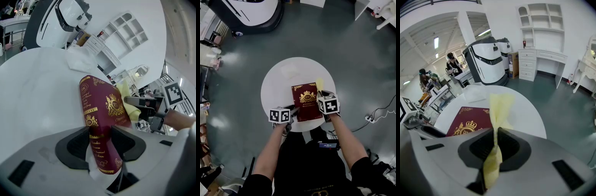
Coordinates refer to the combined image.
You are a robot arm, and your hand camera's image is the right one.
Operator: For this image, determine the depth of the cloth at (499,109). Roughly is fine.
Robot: 0.11 m
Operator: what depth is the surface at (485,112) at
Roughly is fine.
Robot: 0.15 m
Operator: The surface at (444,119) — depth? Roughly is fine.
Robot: 0.22 m
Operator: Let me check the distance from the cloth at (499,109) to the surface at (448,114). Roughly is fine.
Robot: 0.30 m
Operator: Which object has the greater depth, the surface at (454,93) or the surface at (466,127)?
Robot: the surface at (454,93)
